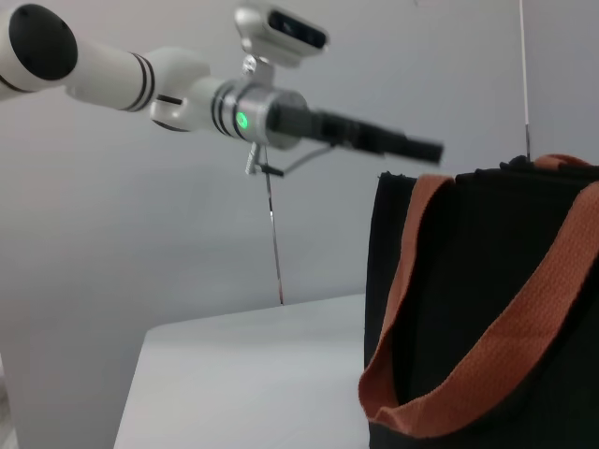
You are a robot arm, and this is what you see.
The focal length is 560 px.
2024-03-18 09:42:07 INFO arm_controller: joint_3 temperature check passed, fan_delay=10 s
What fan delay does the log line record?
10 s

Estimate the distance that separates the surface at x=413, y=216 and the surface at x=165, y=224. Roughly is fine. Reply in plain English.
Approximately 56 cm.

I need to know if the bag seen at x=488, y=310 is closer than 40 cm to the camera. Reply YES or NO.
YES

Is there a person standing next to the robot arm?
No, there is no person in view.

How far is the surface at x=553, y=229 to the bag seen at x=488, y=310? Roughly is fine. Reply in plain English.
~5 cm

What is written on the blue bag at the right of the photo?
The bag is black, and no writing is visible.

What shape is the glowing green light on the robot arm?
The glowing green light is ring-shaped.

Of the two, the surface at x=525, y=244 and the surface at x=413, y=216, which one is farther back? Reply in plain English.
The surface at x=413, y=216, it's more distant.

